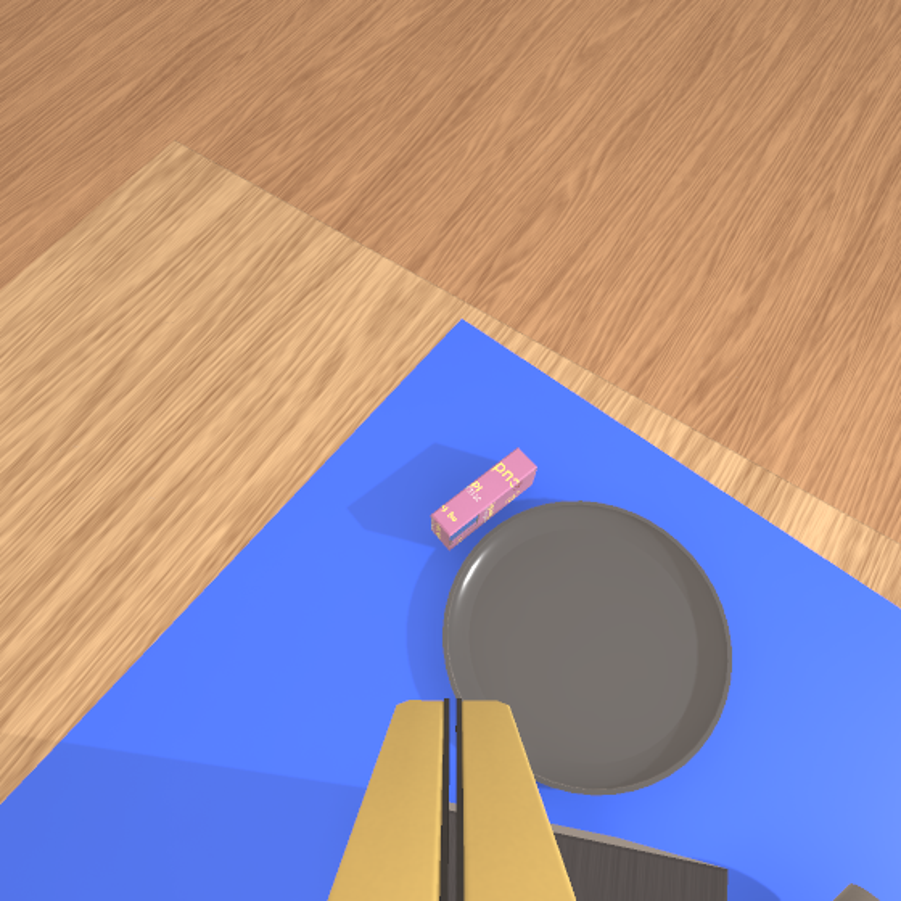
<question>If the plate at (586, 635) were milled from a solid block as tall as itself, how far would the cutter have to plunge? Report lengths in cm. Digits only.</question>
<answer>0.7</answer>
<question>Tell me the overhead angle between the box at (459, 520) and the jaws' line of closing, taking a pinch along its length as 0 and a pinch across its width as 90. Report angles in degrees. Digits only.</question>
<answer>40</answer>
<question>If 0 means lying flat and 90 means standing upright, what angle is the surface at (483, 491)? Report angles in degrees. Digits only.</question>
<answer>0</answer>
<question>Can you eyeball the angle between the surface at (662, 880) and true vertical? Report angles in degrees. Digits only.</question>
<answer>90</answer>
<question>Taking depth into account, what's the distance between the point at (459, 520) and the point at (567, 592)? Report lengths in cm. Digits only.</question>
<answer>6.3</answer>
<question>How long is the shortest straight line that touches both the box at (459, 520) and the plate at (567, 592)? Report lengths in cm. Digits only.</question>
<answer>0.7</answer>
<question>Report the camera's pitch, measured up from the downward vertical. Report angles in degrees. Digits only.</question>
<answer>25</answer>
